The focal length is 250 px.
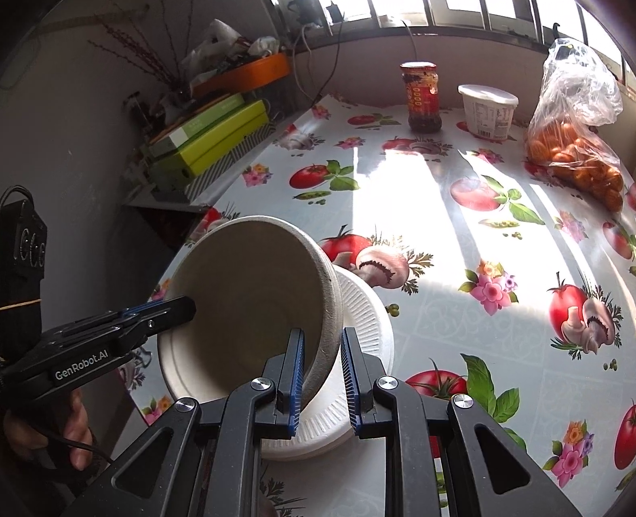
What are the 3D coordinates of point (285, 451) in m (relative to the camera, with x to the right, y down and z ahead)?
(-0.020, 0.117, 0.117)

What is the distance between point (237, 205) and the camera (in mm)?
385

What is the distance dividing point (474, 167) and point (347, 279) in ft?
0.874

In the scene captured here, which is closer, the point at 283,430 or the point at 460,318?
the point at 283,430

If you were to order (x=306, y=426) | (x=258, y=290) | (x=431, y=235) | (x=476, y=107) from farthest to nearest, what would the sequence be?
(x=476, y=107) → (x=431, y=235) → (x=258, y=290) → (x=306, y=426)

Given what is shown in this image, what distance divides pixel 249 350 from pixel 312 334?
0.055 meters

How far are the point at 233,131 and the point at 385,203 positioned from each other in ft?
1.416

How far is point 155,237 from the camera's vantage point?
3.194 ft

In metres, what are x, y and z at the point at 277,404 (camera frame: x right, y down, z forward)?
(-0.013, 0.048, 0.071)

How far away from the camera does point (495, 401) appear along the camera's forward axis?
0.406 ft

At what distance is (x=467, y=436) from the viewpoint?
1.83 inches

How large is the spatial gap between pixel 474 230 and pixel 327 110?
0.478m

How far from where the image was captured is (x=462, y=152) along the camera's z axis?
0.324 meters

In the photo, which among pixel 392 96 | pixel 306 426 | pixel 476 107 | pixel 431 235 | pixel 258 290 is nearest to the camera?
pixel 306 426

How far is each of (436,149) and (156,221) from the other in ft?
3.577

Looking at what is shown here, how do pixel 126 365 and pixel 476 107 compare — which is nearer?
pixel 126 365

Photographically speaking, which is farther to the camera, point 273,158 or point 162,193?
point 162,193

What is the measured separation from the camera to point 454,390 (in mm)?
142

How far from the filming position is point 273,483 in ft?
0.421

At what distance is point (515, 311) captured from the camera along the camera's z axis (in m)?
0.160

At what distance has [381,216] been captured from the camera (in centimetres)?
27.6

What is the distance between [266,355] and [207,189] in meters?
0.449

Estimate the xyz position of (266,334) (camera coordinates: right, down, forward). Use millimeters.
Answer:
(-36, 53, 166)
